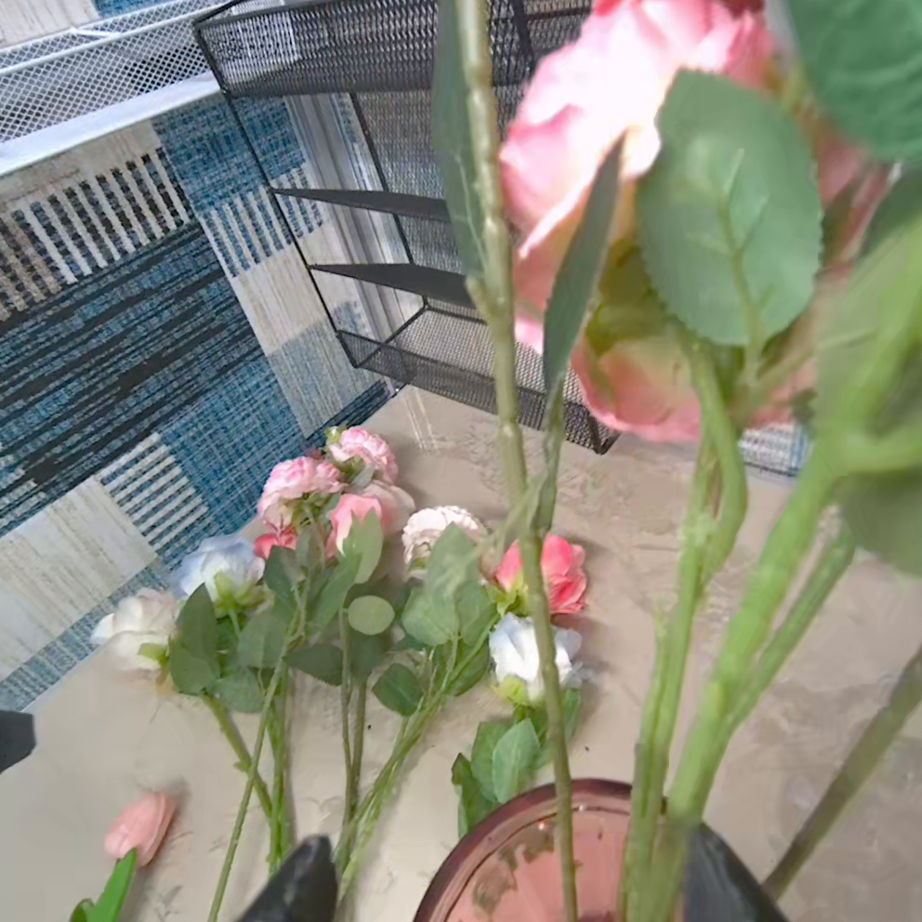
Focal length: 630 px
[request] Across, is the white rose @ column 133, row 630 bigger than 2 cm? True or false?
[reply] true
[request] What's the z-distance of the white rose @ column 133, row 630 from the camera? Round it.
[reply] Close to 51 cm.
